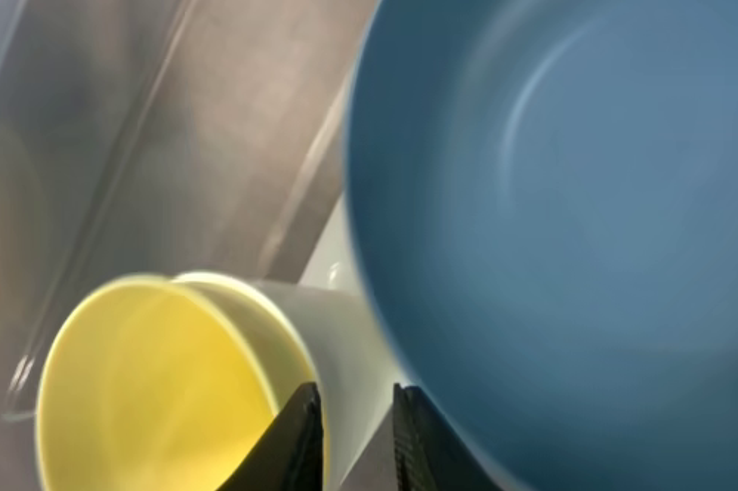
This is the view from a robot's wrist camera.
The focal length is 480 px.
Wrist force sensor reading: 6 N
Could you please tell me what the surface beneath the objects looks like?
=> A smooth, greyish-brown surface
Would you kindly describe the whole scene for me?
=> A large, round blue dish fills much of the right side of the view, and yellow cup-like containers sit at the lower left, close to a pale white object. Clear, transparent material is visible along the left side. Two dark gripper fingertips show at the bottom edge.
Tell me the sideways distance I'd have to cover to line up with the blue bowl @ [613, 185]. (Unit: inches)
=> Right: 3.4 inches.
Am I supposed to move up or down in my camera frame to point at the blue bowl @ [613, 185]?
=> Up.
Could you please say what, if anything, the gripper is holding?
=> The gripper doesn't appear to be holding anything between its fingertips.
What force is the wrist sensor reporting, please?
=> 6 N
